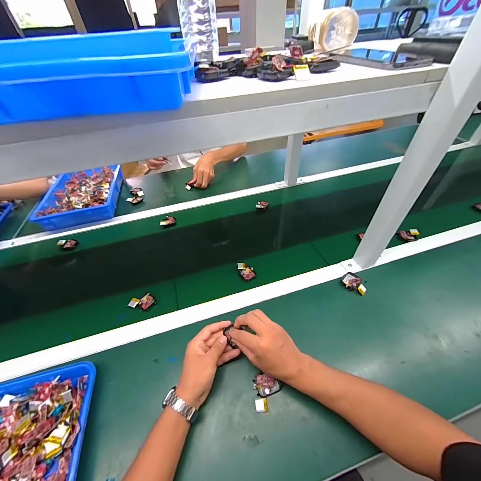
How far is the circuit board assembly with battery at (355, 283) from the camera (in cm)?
53.0
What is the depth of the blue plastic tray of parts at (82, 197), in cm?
83.8
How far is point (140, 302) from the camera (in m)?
0.519
